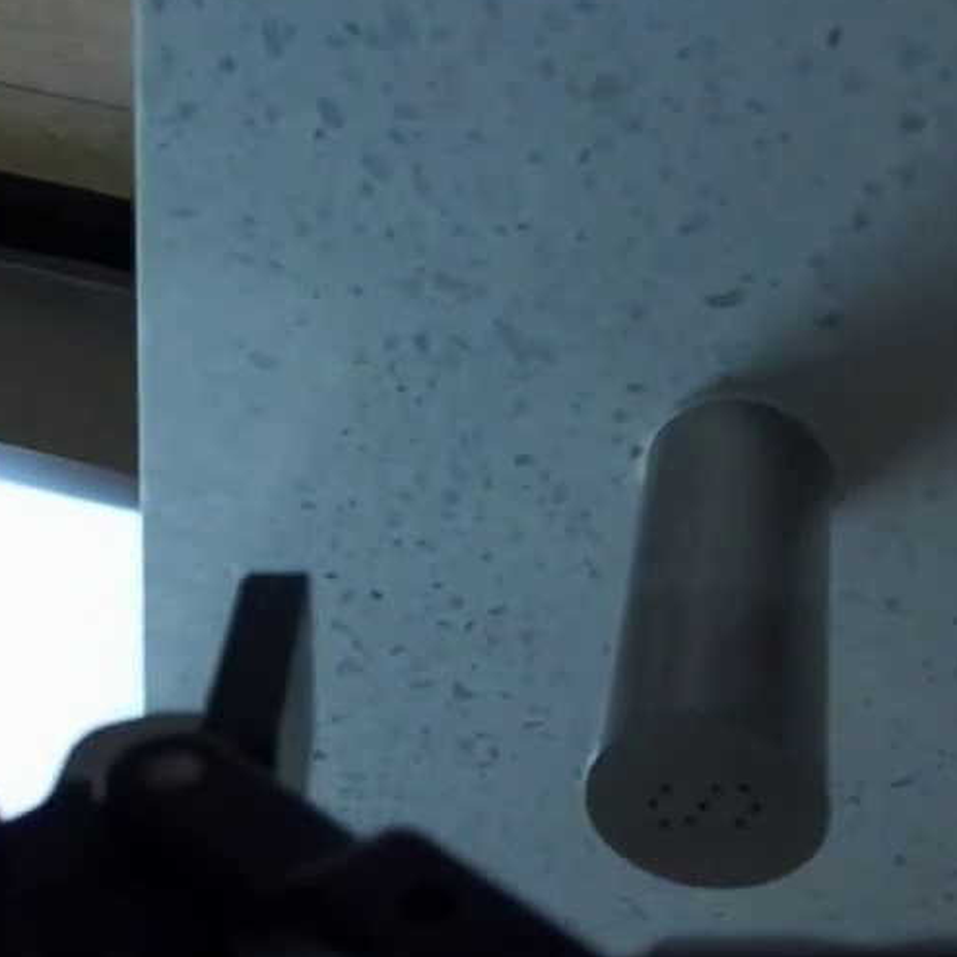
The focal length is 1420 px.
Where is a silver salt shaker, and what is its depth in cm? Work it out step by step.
Pixel: (726, 608)
Edge pixels: (618, 639), (827, 641)
Span in the image = sqrt((827 - 618)^2 + (641 - 639)^2) = 209 px
True span ≈ 3.0 cm
Distance from the camera = focal length * true span / span in the image = 1420 * 3.0 / 209 = 20.4 cm
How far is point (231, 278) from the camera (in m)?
0.26
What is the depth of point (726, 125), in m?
0.22
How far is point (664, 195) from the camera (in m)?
0.23
